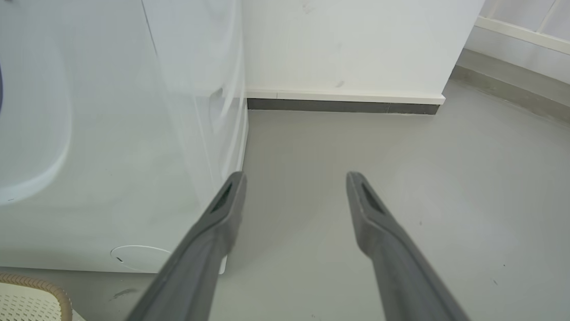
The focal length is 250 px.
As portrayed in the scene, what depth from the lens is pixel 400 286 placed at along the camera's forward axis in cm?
6.6

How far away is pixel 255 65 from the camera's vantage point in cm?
81.0

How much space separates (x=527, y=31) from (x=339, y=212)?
1243 mm

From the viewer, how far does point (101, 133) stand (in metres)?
0.23

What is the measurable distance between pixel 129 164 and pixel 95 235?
17.9 centimetres

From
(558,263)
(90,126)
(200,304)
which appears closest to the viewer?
(200,304)

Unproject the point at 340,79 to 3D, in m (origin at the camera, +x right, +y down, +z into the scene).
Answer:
(0.182, -0.265, 0.825)

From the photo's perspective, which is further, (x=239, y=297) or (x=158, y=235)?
(x=239, y=297)

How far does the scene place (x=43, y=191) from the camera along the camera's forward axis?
0.29m

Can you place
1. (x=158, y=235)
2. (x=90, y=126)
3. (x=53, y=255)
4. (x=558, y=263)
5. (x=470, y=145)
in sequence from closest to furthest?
(x=90, y=126) < (x=158, y=235) < (x=53, y=255) < (x=558, y=263) < (x=470, y=145)

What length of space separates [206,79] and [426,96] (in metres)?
0.80

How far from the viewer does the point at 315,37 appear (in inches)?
29.24

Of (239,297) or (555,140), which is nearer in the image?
(239,297)

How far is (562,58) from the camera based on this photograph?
103.6 centimetres

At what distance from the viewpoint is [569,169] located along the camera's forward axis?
73.9 cm

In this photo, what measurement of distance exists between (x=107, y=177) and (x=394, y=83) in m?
0.83

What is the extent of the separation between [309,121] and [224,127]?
47.1cm

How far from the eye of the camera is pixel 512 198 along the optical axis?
651 mm

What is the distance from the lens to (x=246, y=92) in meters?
0.78

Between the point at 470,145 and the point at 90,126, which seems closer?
the point at 90,126

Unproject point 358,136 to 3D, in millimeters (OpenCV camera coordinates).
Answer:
(239, -77, 817)

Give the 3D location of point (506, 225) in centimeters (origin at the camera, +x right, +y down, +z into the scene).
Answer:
(54.5, 15.9, 59.0)

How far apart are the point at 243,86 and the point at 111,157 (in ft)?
1.68
